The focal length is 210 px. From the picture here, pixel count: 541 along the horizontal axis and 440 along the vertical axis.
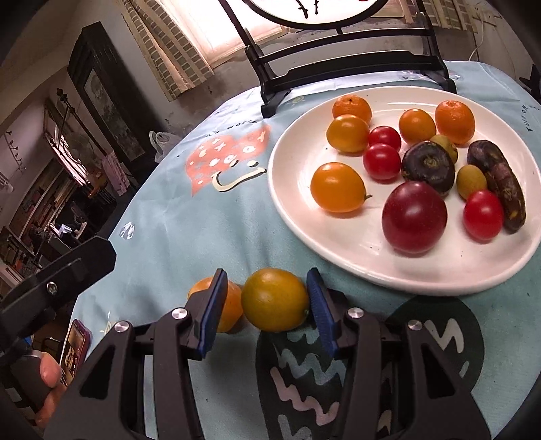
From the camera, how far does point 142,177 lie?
1.562 meters

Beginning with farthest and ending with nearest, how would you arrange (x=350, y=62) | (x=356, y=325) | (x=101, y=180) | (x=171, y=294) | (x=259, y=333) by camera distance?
1. (x=101, y=180)
2. (x=350, y=62)
3. (x=171, y=294)
4. (x=259, y=333)
5. (x=356, y=325)

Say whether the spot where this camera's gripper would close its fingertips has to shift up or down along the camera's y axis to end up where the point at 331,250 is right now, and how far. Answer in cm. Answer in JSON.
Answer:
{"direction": "up", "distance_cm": 2.2}

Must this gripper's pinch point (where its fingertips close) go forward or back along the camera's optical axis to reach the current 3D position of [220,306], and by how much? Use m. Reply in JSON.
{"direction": "back", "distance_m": 0.031}

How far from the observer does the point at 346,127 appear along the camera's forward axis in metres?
0.162

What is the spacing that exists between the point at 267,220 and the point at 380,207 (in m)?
0.093

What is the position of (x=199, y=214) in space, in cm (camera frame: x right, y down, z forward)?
(-7.8, -0.7, 22.9)

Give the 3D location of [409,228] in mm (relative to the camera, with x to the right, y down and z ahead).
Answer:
(71, 4, 87)

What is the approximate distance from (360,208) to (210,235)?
0.456 ft

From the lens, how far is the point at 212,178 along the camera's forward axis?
26.7cm

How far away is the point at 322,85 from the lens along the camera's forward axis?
14.07 inches

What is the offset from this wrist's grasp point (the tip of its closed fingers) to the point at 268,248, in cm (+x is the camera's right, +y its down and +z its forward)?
(0.0, -1.6, 3.0)

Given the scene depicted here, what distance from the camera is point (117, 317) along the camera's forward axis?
187 millimetres

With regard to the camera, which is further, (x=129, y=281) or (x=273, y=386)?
(x=129, y=281)

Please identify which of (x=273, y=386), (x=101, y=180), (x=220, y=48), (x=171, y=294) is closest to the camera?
(x=273, y=386)

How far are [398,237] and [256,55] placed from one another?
1.322 ft

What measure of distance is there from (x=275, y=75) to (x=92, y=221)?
3651mm

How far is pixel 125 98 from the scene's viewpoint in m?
1.008

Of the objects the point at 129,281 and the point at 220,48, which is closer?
the point at 129,281

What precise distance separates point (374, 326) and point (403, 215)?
56 millimetres

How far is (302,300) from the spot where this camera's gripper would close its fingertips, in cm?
3.0

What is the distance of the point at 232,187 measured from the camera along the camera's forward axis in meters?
0.234

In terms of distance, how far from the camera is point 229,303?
12.0 cm

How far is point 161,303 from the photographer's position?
170 millimetres

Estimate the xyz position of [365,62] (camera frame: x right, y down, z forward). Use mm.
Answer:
(174, -285, 261)

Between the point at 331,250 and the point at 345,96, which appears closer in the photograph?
the point at 331,250

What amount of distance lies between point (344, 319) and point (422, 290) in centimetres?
3.7
